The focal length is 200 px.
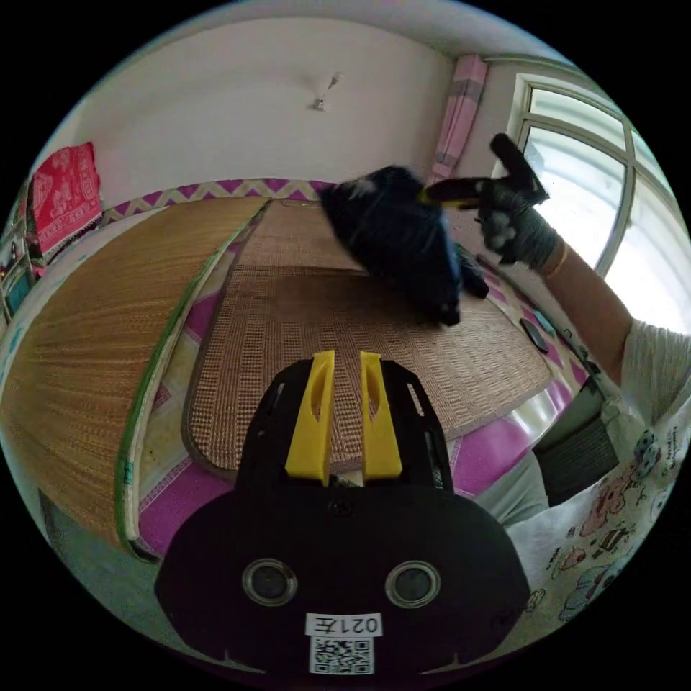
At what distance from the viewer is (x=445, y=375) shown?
0.478 m

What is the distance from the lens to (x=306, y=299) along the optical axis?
1.851 feet

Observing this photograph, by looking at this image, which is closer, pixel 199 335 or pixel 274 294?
pixel 199 335

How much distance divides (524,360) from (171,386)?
1.095 metres

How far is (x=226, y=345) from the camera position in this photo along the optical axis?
1.292 feet

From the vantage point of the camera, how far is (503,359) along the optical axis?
0.589m

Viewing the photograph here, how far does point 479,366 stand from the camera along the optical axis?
0.535 meters

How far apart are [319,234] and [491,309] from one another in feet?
3.324

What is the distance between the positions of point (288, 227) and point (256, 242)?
382 mm

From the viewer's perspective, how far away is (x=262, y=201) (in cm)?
159.8

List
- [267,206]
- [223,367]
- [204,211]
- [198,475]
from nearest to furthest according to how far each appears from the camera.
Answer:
1. [198,475]
2. [223,367]
3. [204,211]
4. [267,206]

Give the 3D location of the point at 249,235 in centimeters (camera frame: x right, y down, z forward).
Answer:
(-50.9, -60.3, 86.0)

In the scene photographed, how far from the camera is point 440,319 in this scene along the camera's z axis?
61.7cm

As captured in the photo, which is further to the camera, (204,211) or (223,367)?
(204,211)

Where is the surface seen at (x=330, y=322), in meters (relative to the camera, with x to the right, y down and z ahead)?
(-0.047, -0.078, 0.516)

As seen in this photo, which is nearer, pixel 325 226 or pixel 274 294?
pixel 274 294

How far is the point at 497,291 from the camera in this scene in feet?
3.789

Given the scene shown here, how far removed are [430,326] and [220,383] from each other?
586mm

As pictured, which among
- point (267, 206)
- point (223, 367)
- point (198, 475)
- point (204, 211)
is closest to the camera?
point (198, 475)

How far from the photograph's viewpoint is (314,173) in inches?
72.40

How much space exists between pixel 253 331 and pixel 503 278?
2129 mm

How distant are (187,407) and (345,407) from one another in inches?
11.40

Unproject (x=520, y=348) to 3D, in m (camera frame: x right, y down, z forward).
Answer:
(0.725, -0.022, 0.675)
